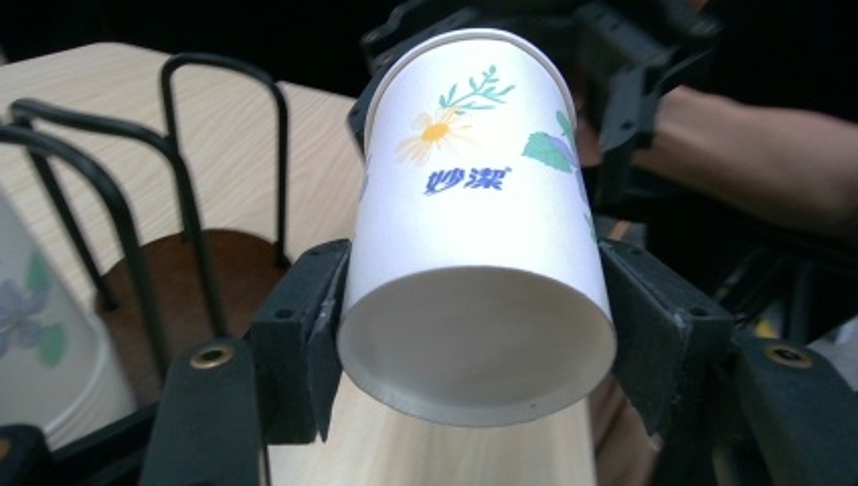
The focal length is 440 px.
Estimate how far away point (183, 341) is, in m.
0.222
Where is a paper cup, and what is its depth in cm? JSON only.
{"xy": [478, 343], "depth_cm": 7.4}
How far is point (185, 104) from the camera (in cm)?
45.6
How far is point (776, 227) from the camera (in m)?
0.351
